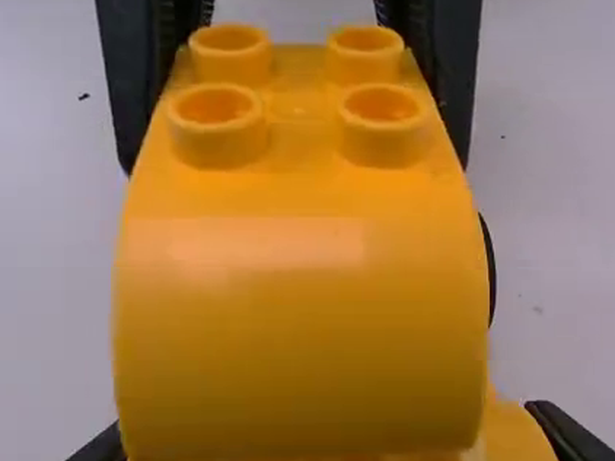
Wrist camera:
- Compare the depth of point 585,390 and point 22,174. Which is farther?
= point 22,174
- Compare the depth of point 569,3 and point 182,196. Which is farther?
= point 569,3
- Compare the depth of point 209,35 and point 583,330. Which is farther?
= point 583,330
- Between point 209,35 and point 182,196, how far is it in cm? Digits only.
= 3
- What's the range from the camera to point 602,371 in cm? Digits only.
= 11
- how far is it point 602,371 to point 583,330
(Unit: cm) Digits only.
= 1
